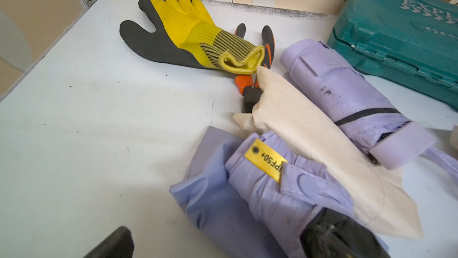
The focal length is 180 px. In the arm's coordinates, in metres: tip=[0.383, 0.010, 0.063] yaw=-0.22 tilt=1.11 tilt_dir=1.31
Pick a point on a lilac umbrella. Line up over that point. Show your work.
Lilac umbrella: pixel (272, 196)
Spot straight below the gripper: (217, 248)
Error right in the image ≈ 0.029 m
Error up in the image ≈ 0.019 m
Image right, in the arm's axes = (cos(yaw), sin(yaw)) = (cos(-0.22), sin(-0.22)) = (0.976, -0.218)
Image up, in the arm's axes = (-sin(yaw), cos(yaw)) = (0.218, 0.976)
Move = error right · image right + error up · image up = 0.029 · (0.976, -0.218) + 0.019 · (0.218, 0.976) = (0.032, 0.012) m
New position = tip + move = (0.383, 0.010) + (0.032, 0.012) = (0.415, 0.022) m
Length of the move = √(0.032² + 0.012²) = 0.034 m
Lined up to begin with (within 0.02 m)? 0.034 ≥ 0.02, so no
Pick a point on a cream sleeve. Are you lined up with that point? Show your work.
Cream sleeve: pixel (315, 154)
Spot straight below the gripper: (217, 248)
Error right in the image ≈ 0.075 m
Error up in the image ≈ 0.057 m
Image right, in the arm's axes = (cos(yaw), sin(yaw)) = (cos(-0.22), sin(-0.22)) = (0.976, -0.218)
Image up, in the arm's axes = (-sin(yaw), cos(yaw)) = (0.218, 0.976)
Move = error right · image right + error up · image up = 0.075 · (0.976, -0.218) + 0.057 · (0.218, 0.976) = (0.086, 0.039) m
New position = tip + move = (0.383, 0.010) + (0.086, 0.039) = (0.469, 0.049) m
Length of the move = √(0.086² + 0.039²) = 0.094 m
Lined up (within 0.02 m)? 0.094 ≥ 0.02, so no
